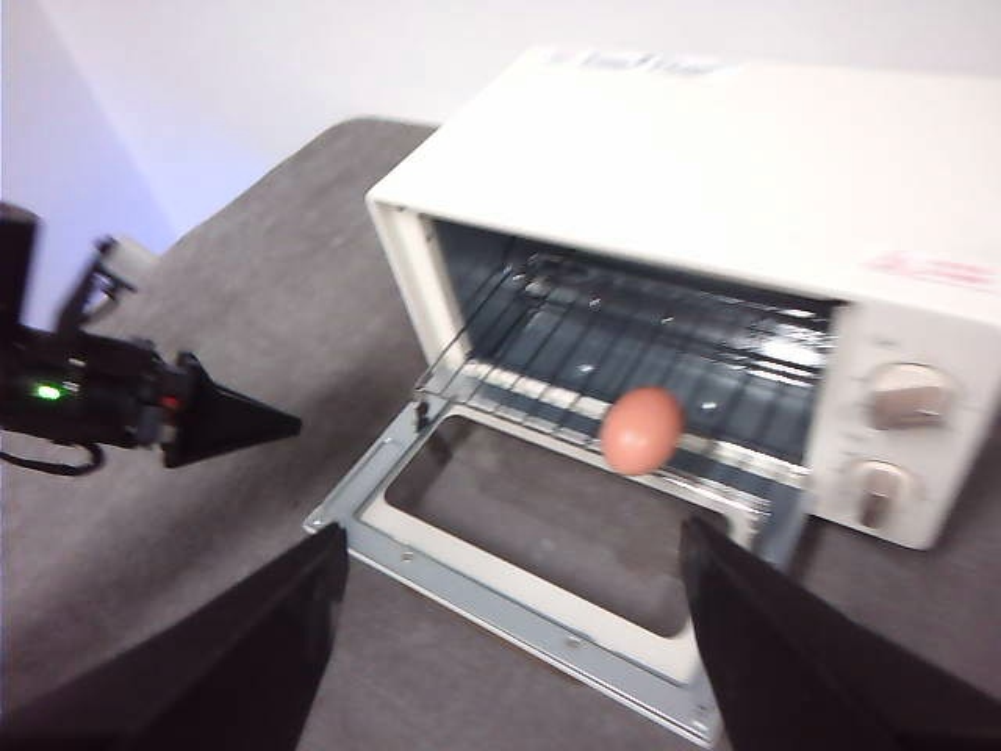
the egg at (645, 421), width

4.9 centimetres.

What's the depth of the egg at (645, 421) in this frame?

42.8 centimetres.

